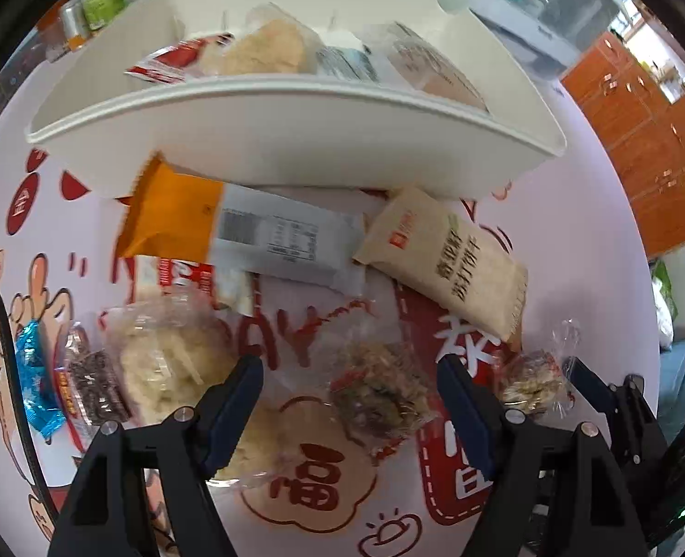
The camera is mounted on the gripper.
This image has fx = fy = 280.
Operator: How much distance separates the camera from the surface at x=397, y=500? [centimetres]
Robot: 13.2 centimeters.
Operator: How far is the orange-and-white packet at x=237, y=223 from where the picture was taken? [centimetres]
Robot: 11.9 centimeters.
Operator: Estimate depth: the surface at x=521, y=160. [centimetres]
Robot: 13.1 centimeters.
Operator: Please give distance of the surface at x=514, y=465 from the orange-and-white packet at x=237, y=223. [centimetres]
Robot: 13.4 centimeters.
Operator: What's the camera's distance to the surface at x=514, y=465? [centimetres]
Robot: 4.9 centimeters.
